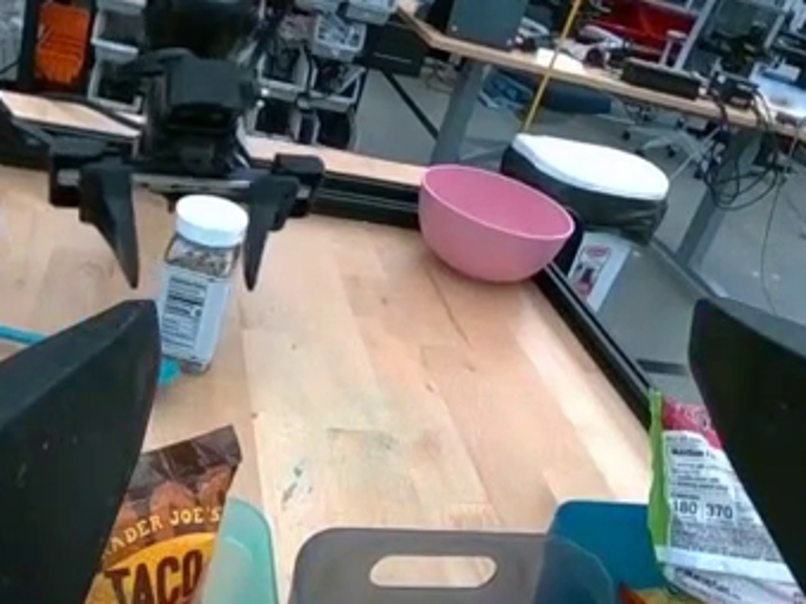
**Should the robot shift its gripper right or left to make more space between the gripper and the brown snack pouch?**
right

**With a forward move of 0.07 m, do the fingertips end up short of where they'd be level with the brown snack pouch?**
Yep.

